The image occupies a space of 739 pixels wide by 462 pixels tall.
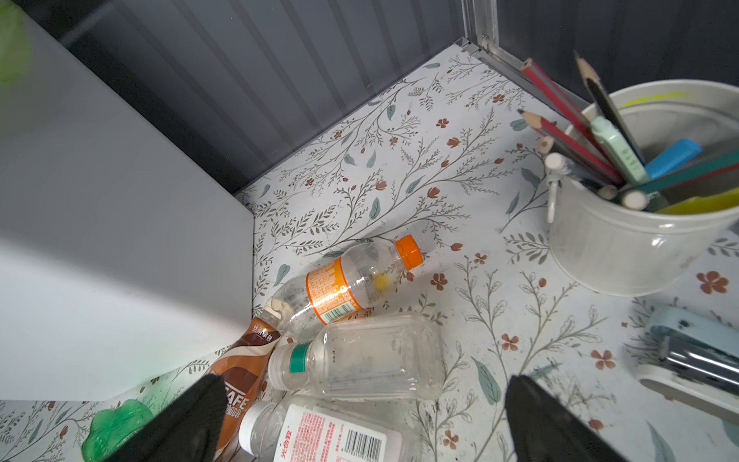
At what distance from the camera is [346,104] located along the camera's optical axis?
1.680 feet

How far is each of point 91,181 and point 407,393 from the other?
11.97 inches

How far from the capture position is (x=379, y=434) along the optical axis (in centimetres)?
21.5

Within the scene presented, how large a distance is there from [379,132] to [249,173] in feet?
0.87

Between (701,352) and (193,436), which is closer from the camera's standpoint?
(193,436)

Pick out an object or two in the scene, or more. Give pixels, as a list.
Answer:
- stapler (720, 366)
- clear green-banded bottle (360, 353)

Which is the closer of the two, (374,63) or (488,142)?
(488,142)

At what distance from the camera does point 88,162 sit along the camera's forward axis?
0.804ft

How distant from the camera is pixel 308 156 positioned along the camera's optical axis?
48.4 centimetres

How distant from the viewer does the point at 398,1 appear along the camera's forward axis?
42.6cm

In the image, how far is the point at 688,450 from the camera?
18.4cm

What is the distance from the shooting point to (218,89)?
1.400ft

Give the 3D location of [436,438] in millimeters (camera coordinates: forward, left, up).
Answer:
(238, -54, -157)

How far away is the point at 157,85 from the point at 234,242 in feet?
0.77

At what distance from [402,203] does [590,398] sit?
0.786ft

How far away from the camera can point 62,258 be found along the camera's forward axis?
0.20 meters

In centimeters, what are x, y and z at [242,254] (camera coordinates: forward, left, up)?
(40.1, 17.7, -3.0)
